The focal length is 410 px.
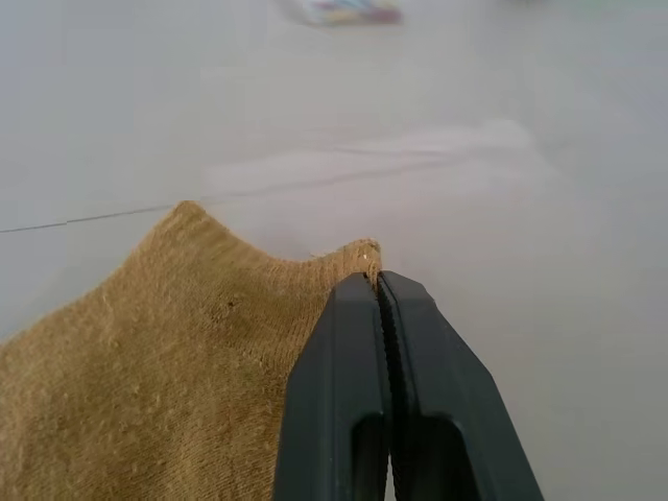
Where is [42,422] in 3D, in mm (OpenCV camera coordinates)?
(-63, 37, 87)

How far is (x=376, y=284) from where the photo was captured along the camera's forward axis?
0.299ft

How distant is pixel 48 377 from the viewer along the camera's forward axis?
9.3 centimetres

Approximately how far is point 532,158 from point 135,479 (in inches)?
9.08

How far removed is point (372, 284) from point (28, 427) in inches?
3.14

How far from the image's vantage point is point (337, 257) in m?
0.107

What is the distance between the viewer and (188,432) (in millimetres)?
91

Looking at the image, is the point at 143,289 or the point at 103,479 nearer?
the point at 103,479

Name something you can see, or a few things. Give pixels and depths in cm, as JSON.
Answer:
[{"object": "mustard-yellow sock", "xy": [177, 343], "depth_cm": 10.1}]

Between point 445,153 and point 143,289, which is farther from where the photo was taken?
point 445,153

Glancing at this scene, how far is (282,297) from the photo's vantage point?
106mm

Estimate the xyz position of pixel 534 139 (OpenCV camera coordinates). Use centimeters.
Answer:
(11.8, -6.6, 24.0)

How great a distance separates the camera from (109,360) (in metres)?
0.096

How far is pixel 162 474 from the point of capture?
0.086m

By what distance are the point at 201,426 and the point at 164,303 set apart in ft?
0.107

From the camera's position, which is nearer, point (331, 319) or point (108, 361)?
point (331, 319)

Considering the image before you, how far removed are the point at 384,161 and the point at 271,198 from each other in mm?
66

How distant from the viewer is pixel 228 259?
114 mm
